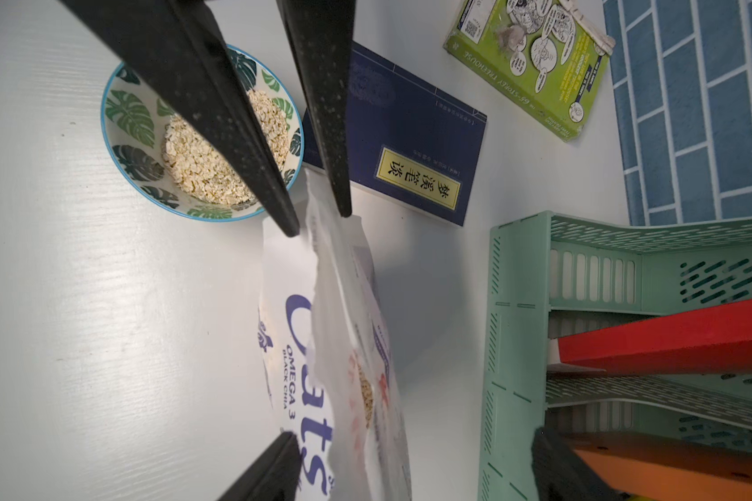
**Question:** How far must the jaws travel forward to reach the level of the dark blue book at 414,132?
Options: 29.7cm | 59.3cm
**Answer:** 29.7cm

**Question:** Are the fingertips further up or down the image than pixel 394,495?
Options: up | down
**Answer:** up

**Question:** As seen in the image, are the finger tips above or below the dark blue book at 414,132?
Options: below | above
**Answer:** below

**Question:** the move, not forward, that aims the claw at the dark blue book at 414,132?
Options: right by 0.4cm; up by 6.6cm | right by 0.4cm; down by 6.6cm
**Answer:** right by 0.4cm; up by 6.6cm

